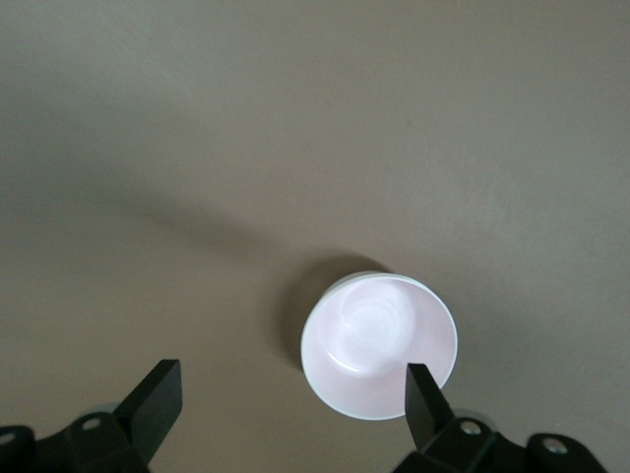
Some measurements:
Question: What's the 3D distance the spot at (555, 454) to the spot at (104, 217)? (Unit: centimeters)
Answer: 31.5 centimetres.

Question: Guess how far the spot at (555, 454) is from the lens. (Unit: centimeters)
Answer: 9.2 centimetres.

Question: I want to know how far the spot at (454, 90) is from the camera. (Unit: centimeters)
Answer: 29.6 centimetres.

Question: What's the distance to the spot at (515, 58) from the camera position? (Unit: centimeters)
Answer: 29.4 centimetres.

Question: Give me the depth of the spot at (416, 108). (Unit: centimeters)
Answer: 29.7 centimetres.

